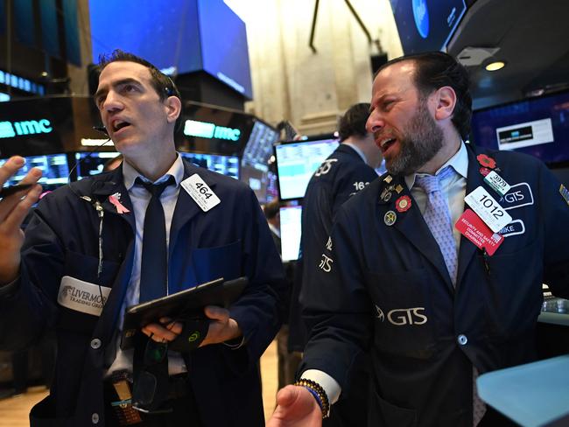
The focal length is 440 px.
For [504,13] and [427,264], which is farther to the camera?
[504,13]

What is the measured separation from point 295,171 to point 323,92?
6.81m

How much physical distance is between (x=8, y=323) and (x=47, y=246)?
0.25 meters

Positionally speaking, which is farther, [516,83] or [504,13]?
[516,83]

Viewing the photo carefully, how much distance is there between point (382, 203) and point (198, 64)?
5.00 meters

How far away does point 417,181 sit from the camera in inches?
59.5

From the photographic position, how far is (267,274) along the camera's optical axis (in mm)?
1602

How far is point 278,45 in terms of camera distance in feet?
33.2

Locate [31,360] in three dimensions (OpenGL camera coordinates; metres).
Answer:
(-2.69, -1.55, -4.62)

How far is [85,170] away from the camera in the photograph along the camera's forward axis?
4766 millimetres

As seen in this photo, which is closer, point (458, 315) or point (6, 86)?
point (458, 315)

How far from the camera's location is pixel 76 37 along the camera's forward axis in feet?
22.0

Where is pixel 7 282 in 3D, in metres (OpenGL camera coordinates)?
(-0.74, -0.18, -1.17)

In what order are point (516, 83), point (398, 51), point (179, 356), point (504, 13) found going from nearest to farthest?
point (179, 356)
point (504, 13)
point (516, 83)
point (398, 51)

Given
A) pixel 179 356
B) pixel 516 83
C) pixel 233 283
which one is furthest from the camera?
pixel 516 83

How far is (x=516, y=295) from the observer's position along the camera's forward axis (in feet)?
4.13

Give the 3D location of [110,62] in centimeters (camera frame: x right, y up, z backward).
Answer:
(-67, 58, -169)

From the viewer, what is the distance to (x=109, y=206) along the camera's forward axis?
144 cm

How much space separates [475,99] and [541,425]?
4.09 m

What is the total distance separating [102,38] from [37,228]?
5514 mm

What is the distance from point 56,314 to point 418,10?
11.0ft

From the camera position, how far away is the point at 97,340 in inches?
51.2

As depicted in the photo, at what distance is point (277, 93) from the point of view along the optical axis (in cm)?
1020
